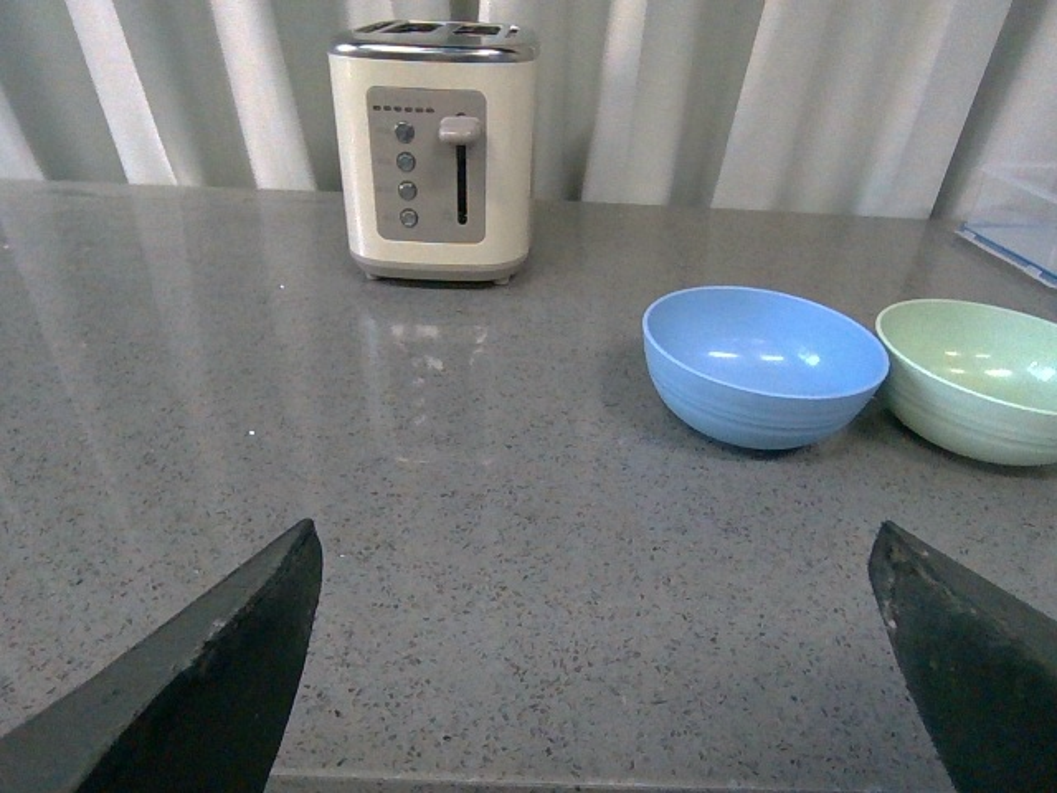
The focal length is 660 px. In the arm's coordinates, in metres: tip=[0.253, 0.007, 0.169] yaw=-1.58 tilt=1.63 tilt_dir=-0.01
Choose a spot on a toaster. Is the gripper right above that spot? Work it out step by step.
Toaster: pixel (435, 98)
Spot straight below the gripper: below the picture
Error right in the picture: about -0.076 m
Error up in the picture: about 0.431 m
Picture right, in the arm's axes = (cos(yaw), sin(yaw)) = (cos(-1.58), sin(-1.58)) = (-0.009, -1.000)
Picture up, in the arm's axes = (-sin(yaw), cos(yaw)) = (1.000, -0.009)
Move = error right * picture right + error up * picture up = -0.076 * (-0.009, -1.000) + 0.431 * (1.000, -0.009) = (0.432, 0.072) m
New position = tip + move = (0.253, 0.007) + (0.432, 0.072) = (0.685, 0.079) m
Distance to move = sqrt(0.432^2 + 0.072^2) = 0.438 m
Lined up (within 0.02 m)? 0.438 >= 0.02, so no
